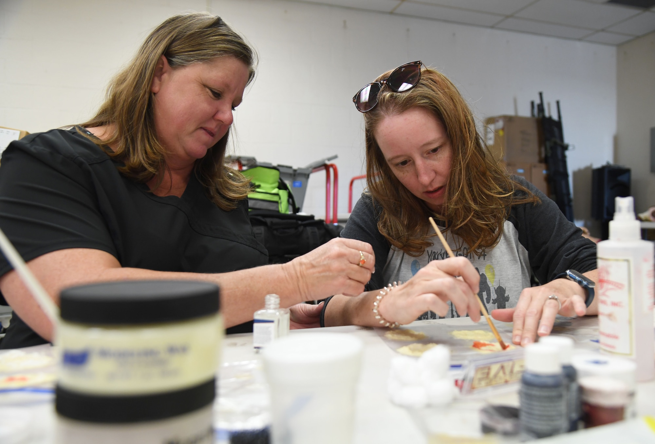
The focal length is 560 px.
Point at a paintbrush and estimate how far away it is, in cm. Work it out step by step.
Pixel: (477, 299)
Edge pixels: (430, 217), (505, 348)
Span in pixels = √((505 - 430)² + (348 - 217)²) = 151 px
True span ≈ 18.2 cm
Distance from the camera = focal length × true span / span in pixels = 560 × 18.2 / 151 = 67.5 cm
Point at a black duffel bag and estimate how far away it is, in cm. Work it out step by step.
Pixel: (290, 234)
Edge pixels: (252, 230), (338, 236)
Span in pixels = √((338 - 252)² + (236 - 230)²) = 86 px
True span ≈ 28.6 cm
Distance from the camera = focal length × true span / span in pixels = 560 × 28.6 / 86 = 186.2 cm
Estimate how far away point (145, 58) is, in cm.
89.6
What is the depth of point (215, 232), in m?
0.931
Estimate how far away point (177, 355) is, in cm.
36.5
